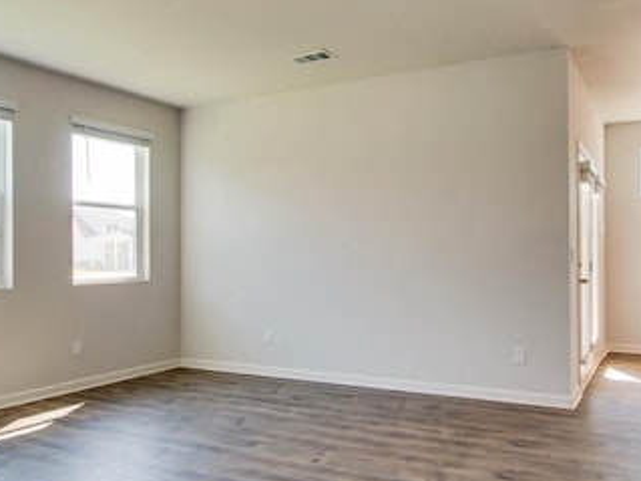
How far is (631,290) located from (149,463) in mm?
5760

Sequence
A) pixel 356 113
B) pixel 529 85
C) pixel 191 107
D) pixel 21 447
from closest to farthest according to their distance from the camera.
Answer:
pixel 21 447 < pixel 529 85 < pixel 356 113 < pixel 191 107

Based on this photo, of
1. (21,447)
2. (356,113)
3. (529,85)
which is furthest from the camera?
(356,113)

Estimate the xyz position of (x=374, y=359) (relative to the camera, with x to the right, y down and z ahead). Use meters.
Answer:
(0.49, 1.04, 5.03)

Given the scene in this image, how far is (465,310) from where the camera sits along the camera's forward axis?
15.2 ft

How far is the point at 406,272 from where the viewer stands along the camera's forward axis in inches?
193

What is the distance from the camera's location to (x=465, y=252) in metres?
4.65

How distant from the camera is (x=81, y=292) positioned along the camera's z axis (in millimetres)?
5231

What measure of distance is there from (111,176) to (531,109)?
3.82 metres

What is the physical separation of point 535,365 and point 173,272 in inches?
147

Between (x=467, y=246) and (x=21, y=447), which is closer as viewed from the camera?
(x=21, y=447)

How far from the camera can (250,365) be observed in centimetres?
573

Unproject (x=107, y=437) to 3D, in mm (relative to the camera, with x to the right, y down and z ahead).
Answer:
(-1349, 1262, 3780)

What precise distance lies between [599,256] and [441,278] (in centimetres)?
272

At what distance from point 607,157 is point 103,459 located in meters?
6.24

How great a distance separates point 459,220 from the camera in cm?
469

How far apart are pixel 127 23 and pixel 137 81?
1.42m

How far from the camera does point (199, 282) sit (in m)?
6.10

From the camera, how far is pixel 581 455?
321 cm

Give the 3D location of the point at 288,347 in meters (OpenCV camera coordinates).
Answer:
(-0.29, 1.01, 5.51)

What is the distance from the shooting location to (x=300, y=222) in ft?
18.0

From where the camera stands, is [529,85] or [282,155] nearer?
[529,85]

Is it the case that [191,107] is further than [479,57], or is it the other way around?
[191,107]
